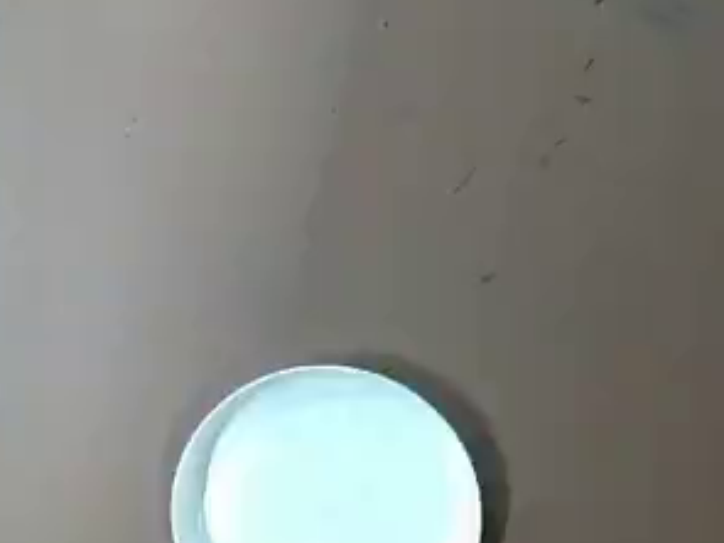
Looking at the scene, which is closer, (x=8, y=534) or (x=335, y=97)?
(x=335, y=97)

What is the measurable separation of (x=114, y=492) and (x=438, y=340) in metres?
0.219

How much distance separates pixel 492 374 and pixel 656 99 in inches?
7.32

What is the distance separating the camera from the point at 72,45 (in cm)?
56.1

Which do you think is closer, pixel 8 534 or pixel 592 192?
pixel 592 192

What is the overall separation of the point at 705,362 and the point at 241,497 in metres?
0.290

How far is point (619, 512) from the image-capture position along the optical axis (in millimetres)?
564

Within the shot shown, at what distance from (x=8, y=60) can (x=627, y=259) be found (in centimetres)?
37.6

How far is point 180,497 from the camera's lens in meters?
0.565

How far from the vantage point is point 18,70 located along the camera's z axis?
0.565 meters

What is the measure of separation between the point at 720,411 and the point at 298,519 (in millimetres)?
263

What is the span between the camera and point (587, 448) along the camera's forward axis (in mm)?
562

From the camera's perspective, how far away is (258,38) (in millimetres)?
553

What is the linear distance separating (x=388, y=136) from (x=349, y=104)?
0.095 ft

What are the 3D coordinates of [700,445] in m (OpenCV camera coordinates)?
(0.204, 0.105, 0.556)

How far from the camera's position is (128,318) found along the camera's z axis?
0.574 metres

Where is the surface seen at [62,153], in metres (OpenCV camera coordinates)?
(-0.174, -0.068, 0.568)

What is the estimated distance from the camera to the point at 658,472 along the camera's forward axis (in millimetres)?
560

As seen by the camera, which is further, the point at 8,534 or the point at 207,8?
the point at 8,534

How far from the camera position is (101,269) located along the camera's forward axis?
57.2 cm

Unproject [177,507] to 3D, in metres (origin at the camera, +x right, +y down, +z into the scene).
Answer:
(-0.108, 0.140, 0.565)
